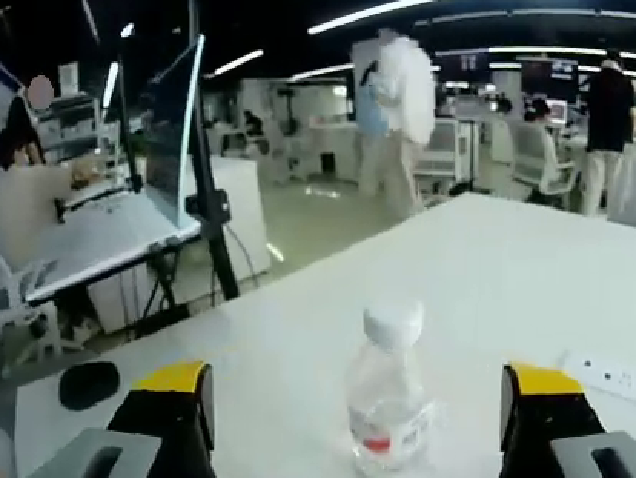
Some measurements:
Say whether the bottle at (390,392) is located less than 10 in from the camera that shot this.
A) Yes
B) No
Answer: A) Yes
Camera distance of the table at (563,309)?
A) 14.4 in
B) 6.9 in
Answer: A) 14.4 in
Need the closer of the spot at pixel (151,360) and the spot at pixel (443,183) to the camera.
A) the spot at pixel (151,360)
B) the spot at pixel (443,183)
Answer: A) the spot at pixel (151,360)
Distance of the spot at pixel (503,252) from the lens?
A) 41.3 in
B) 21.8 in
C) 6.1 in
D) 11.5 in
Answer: B) 21.8 in
